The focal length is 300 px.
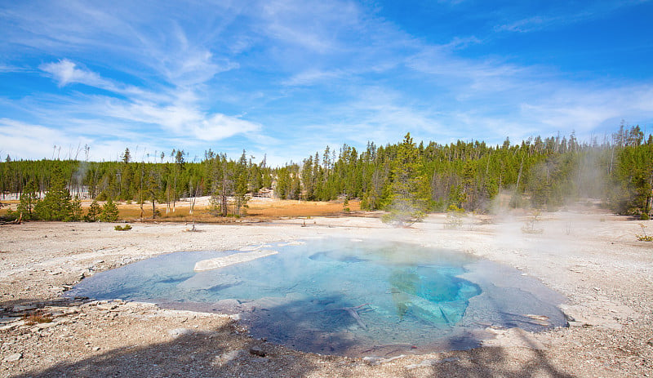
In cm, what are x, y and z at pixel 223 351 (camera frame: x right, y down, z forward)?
(-227, 357, 650)

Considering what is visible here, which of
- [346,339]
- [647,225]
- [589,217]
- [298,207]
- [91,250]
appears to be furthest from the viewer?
[298,207]

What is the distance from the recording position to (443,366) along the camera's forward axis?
5.98 m

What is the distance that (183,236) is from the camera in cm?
2439

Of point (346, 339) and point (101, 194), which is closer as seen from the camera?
point (346, 339)

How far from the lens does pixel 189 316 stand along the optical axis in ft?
28.5

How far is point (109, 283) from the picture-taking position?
12320 mm

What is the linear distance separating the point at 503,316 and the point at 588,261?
1082 centimetres

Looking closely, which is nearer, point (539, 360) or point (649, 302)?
point (539, 360)

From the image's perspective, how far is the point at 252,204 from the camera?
79000 mm

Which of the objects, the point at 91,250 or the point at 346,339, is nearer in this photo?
the point at 346,339

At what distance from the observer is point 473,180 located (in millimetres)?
61000

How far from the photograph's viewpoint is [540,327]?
8.30m

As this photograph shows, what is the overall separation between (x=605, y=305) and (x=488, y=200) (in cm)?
5363

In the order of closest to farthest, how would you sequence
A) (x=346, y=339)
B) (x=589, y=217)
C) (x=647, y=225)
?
1. (x=346, y=339)
2. (x=647, y=225)
3. (x=589, y=217)

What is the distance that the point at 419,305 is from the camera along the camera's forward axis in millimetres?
10805

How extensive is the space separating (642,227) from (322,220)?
32406 mm

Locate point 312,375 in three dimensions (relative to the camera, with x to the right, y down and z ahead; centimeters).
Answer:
(-27, 355, 563)

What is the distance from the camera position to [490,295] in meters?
11.5

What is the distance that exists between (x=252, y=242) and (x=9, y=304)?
14581 mm

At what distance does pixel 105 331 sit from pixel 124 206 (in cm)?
7319

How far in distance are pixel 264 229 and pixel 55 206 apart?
24963 mm

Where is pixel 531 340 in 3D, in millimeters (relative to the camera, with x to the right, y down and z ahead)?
(5101, 3772, 7344)
